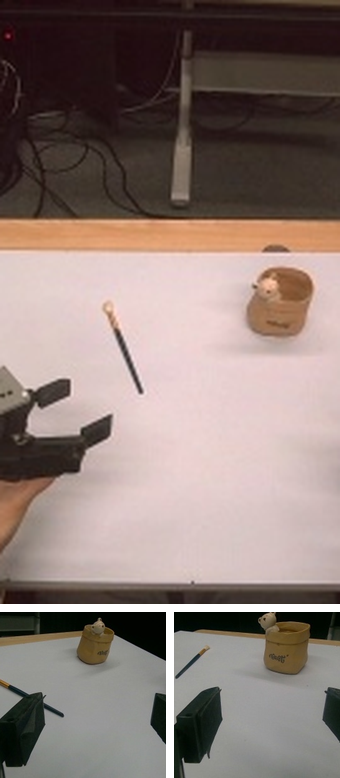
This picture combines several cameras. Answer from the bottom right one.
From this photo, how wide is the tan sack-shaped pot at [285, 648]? 7.4 centimeters
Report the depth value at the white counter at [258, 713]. 22.0 centimeters
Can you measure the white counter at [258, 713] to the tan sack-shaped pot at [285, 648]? 12.0 centimeters
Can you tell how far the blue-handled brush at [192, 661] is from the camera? 38.1 centimeters
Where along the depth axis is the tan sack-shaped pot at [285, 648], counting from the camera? 26.2 centimeters
